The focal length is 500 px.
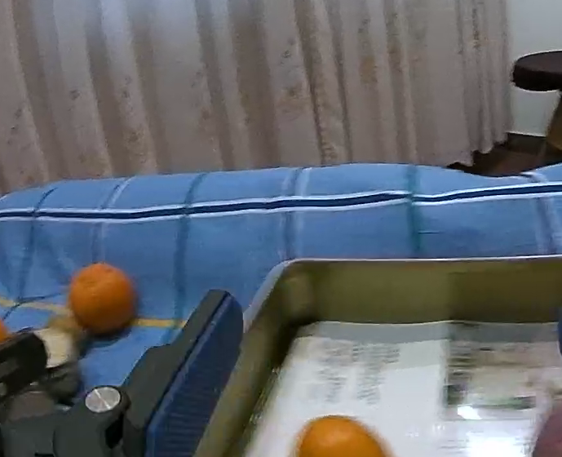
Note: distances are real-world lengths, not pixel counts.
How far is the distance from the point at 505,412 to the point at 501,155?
2.267m

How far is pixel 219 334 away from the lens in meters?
0.106

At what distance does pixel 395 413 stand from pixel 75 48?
39.75 inches

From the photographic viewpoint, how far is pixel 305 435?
0.185 m

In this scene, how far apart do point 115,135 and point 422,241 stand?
990 millimetres

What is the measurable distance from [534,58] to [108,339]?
201.1cm

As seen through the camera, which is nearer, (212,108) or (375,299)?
(375,299)

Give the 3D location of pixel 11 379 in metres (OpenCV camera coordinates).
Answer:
(-0.107, 0.060, 0.168)

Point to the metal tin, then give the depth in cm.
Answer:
(458,278), 24.4 cm

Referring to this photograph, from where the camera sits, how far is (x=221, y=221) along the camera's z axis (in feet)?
1.094

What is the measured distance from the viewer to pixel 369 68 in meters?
1.593

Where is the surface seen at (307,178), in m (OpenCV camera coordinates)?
(0.017, -0.033, 0.331)

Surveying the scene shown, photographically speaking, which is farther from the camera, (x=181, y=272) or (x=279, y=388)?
(x=181, y=272)

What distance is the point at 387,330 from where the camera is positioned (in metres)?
0.269

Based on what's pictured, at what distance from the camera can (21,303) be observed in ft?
1.208

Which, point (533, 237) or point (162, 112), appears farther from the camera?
point (162, 112)

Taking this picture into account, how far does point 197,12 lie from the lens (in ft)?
3.846

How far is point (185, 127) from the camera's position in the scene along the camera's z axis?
1245 millimetres
